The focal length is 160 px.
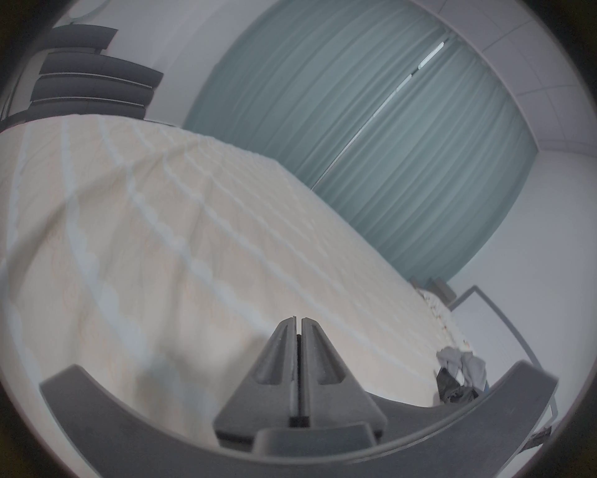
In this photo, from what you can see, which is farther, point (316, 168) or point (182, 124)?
point (182, 124)

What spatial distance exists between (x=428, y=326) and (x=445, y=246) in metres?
1.103

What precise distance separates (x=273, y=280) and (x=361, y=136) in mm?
1374

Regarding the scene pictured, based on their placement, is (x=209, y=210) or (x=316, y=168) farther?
(x=316, y=168)

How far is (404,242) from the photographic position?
1.302 metres

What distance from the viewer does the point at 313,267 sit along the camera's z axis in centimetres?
27.6

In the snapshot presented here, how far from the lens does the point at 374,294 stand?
380mm

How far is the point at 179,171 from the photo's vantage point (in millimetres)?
212

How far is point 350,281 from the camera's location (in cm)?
33.8

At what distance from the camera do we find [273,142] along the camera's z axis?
4.163 feet

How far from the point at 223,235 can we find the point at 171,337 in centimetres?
12.7

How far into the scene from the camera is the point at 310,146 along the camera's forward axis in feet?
3.997

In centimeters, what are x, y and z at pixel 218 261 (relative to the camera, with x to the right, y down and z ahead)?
(-8.0, 2.3, 15.3)

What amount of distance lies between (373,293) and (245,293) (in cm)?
35.1

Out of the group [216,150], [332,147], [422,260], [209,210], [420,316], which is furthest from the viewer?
[422,260]

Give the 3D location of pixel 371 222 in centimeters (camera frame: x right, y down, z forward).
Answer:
(63.7, -14.0, 130.5)

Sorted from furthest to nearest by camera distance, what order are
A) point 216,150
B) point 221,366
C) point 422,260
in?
1. point 422,260
2. point 216,150
3. point 221,366

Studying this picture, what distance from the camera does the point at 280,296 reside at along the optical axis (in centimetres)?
17.5

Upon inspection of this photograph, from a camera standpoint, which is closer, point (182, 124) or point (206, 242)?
point (206, 242)

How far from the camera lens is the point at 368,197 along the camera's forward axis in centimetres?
124.7

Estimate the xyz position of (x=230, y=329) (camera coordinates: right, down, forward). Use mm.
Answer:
(-53, 72, 111)

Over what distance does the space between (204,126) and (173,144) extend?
171.6cm

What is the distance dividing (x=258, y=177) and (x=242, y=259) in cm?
35.7
